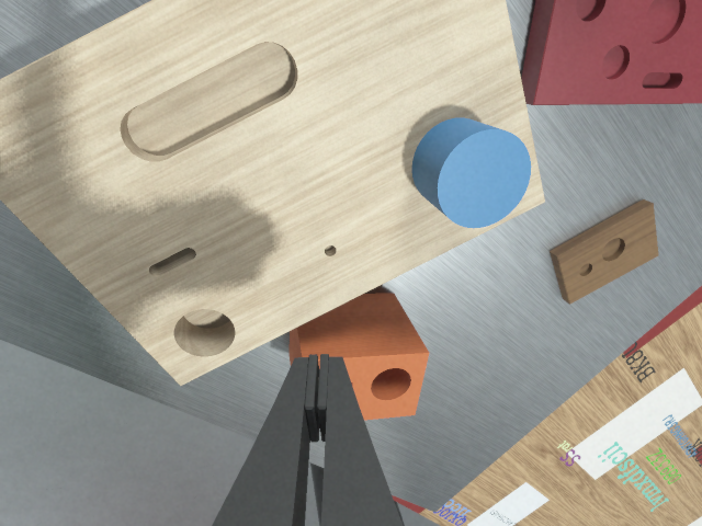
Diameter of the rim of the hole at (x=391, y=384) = 2 centimetres
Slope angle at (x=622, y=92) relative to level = 0°
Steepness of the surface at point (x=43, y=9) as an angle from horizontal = 0°
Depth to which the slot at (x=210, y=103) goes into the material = 1 centimetre
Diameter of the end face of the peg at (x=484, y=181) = 4 centimetres
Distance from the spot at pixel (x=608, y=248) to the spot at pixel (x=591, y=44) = 13 centimetres
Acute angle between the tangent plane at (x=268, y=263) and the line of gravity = 90°
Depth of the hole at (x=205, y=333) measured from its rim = 2 centimetres
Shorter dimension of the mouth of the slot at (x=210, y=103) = 2 centimetres
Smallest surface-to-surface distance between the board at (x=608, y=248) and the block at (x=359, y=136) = 8 centimetres
